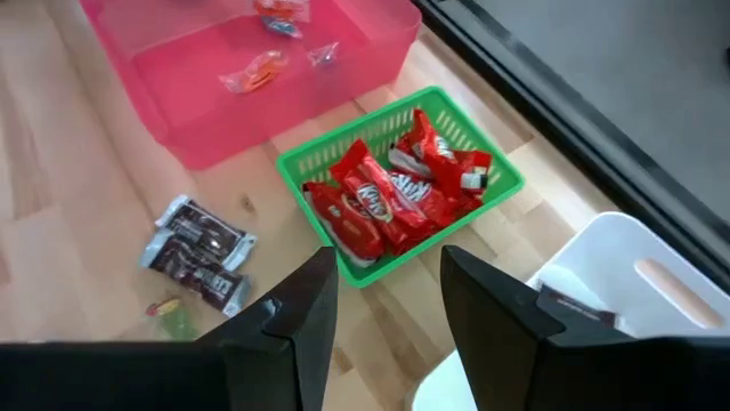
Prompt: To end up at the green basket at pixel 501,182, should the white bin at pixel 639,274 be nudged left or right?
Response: Left.

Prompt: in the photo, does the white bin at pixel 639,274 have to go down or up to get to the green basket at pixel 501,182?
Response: Up.

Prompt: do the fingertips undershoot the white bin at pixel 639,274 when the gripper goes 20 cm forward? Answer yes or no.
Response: No.

